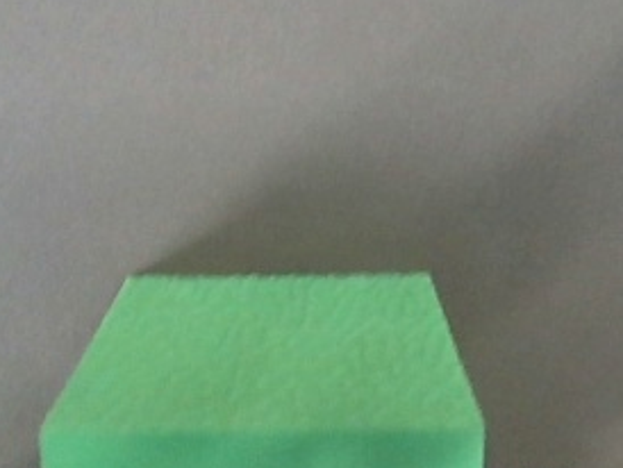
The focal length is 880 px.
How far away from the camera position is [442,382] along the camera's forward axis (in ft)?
0.432

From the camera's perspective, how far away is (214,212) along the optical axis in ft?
0.560

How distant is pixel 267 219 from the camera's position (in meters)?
0.171

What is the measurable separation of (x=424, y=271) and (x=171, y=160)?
53 mm

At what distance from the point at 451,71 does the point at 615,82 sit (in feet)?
0.102

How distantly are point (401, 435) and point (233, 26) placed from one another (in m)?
0.081

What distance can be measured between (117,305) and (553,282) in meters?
0.084

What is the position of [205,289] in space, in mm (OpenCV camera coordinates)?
(-20, 10, 168)

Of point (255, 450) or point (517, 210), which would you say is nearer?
point (255, 450)

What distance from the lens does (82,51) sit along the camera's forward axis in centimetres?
16.2

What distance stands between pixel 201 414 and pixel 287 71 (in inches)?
2.68

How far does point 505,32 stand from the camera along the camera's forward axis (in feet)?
0.523

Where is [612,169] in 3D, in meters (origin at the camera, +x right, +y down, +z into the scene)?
(0.058, -0.013, 0.167)

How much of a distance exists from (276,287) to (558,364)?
60 millimetres

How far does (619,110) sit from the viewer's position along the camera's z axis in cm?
16.3

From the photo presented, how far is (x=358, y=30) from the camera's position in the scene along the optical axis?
0.160m

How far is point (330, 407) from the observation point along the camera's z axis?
12.5cm

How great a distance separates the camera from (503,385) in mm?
181

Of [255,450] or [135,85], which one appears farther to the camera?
[135,85]

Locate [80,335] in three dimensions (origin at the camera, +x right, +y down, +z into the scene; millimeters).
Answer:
(-46, 20, 179)
